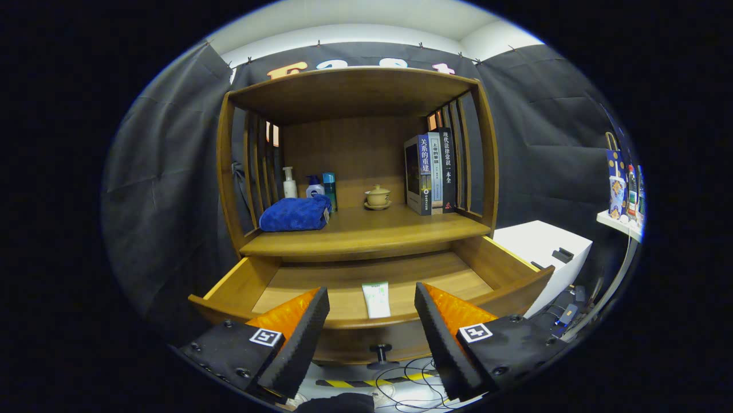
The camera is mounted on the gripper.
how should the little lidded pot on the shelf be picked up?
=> grip it gently around the body and keep it upright so the lid doesn't slide off.
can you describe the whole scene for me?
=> a wooden cabinet with an open drawer stands in front of dark fabric hangings. its shelf holds a blue towel, some bottles, a small lidded pot and a few upright books, and a pale tube-like packet sits in the drawer. two gripper fingers with orange parts and square markers reach in from the bottom.
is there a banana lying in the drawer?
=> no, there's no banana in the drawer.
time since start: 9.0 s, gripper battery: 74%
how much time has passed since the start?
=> 9.0 s
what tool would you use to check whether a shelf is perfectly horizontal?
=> a spirit level
From where this photo was taken, how far away is the wooden cabinet at (358, 172) (mm)? No need to be exact. Tell me briefly.
=> It's roughly 670 millimetres from the lens.
